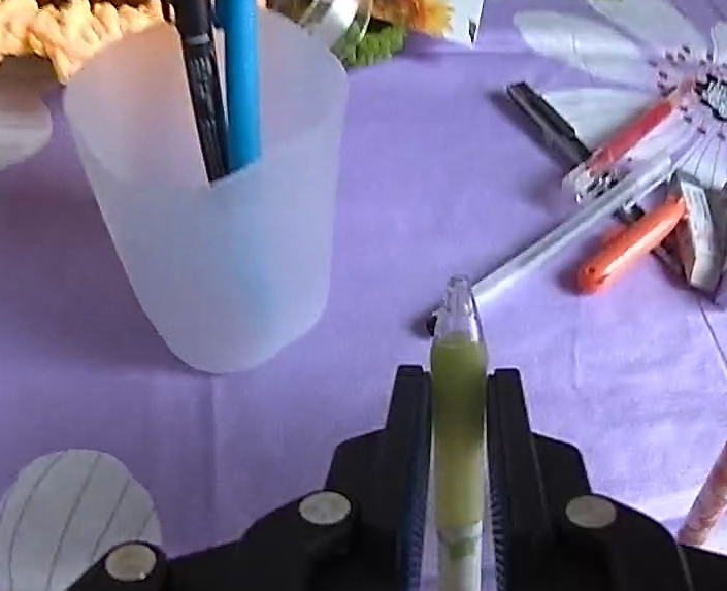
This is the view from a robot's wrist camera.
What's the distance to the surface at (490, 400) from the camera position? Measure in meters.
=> That's 0.111 m.
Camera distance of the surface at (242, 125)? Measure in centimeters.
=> Somewhere near 18.0 cm.
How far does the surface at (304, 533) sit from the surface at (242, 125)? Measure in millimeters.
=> That's roughly 132 mm.
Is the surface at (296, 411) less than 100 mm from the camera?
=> Nope.
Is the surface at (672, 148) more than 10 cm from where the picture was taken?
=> Yep.
